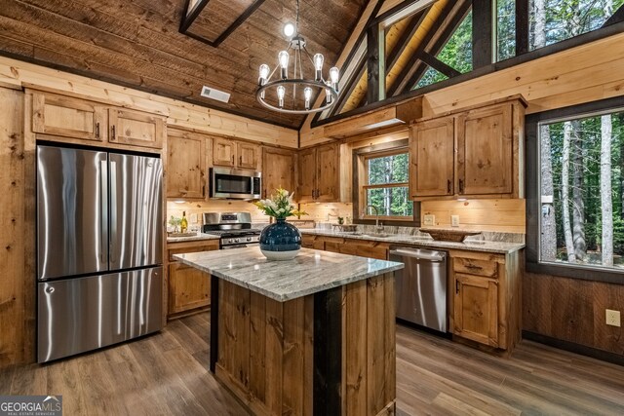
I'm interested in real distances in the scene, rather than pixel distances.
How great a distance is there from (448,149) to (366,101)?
75.2 inches

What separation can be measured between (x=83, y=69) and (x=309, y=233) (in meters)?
3.35

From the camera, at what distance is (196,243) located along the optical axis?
145 inches

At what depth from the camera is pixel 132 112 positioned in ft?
9.98

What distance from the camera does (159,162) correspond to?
312 cm

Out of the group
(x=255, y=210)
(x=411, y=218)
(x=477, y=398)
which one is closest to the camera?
(x=477, y=398)

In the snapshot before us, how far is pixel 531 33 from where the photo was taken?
308cm

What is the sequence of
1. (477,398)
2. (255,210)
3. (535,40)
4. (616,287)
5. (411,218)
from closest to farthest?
(477,398) < (616,287) < (535,40) < (411,218) < (255,210)

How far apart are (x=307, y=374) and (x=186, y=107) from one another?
3.91 metres

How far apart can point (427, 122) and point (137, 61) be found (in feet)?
11.3

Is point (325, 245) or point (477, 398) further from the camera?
point (325, 245)

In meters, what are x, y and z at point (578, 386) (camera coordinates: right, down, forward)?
(1.92, 1.29, 2.19)

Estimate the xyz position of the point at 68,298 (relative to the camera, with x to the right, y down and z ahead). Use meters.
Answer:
(-2.10, 0.78, 2.62)

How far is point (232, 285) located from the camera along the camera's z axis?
2.13 m

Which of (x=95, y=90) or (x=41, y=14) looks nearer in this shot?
(x=41, y=14)

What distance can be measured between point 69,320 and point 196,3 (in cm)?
338

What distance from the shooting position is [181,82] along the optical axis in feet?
13.2

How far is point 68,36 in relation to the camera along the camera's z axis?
10.1ft

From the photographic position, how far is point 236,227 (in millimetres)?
4699

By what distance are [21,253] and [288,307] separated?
2517 millimetres

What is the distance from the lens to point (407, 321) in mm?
3326

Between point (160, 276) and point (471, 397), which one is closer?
point (471, 397)

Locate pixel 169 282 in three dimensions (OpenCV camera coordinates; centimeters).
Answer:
(-163, 85, 347)
